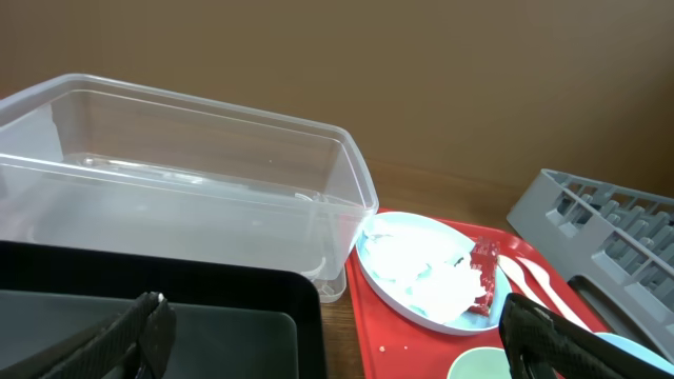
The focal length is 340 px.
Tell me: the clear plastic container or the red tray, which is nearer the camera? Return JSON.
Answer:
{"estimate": "red tray"}
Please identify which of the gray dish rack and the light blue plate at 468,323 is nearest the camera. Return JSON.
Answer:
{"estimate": "light blue plate"}
